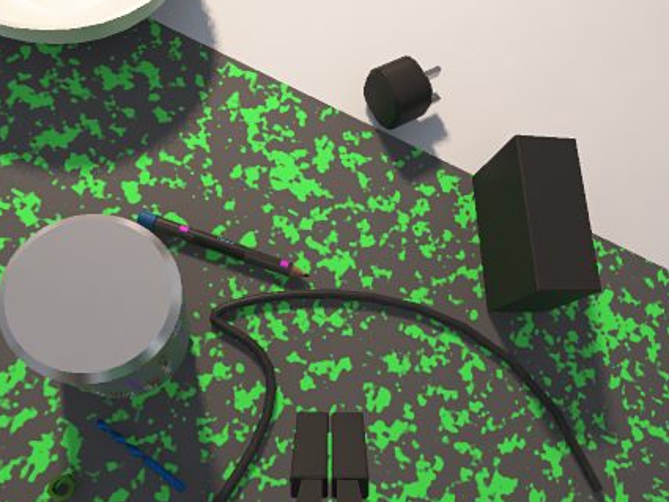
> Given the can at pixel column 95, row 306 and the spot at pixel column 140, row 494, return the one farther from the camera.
spot at pixel column 140, row 494
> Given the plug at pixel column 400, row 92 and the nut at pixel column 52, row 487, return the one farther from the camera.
plug
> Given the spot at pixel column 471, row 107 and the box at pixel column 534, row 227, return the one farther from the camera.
spot at pixel column 471, row 107
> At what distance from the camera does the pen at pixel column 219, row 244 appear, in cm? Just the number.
35.9
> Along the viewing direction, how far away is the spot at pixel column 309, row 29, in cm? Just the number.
43.4
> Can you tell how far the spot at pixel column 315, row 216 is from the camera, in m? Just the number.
0.389
